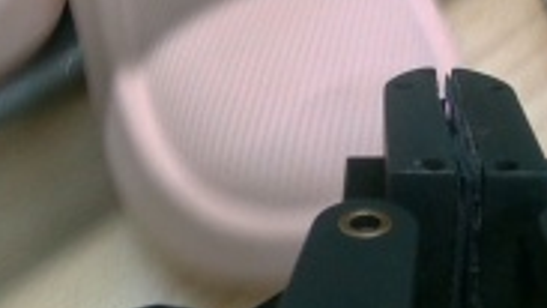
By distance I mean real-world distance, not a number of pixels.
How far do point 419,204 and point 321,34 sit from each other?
0.09m

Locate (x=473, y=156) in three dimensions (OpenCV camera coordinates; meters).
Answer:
(0.026, 0.000, 0.081)

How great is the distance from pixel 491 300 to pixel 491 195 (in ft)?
0.04

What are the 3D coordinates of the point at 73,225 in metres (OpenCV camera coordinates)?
(-0.050, 0.018, 0.181)

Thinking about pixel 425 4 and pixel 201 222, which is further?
pixel 425 4

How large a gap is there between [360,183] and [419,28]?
3.47 inches

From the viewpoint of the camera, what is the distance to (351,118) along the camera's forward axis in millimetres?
148

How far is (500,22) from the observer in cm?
21.7

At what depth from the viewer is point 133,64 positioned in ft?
0.52

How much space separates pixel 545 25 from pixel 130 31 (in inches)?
5.57

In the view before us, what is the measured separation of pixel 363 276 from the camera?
6.5cm

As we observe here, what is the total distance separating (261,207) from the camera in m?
0.14

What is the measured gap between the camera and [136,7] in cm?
16.5

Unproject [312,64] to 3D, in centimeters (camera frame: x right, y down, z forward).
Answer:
(1.0, -2.2, 15.7)

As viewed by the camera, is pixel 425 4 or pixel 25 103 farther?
pixel 25 103

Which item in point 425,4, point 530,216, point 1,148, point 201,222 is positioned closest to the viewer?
point 530,216

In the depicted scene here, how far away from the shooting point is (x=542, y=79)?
20.5 cm

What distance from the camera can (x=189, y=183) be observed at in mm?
146

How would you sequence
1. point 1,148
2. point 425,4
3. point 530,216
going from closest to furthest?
point 530,216
point 425,4
point 1,148

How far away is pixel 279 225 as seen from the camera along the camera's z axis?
0.458ft

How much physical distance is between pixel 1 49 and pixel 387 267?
145 mm

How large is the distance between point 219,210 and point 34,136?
0.246 ft

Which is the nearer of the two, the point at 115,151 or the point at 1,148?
the point at 115,151
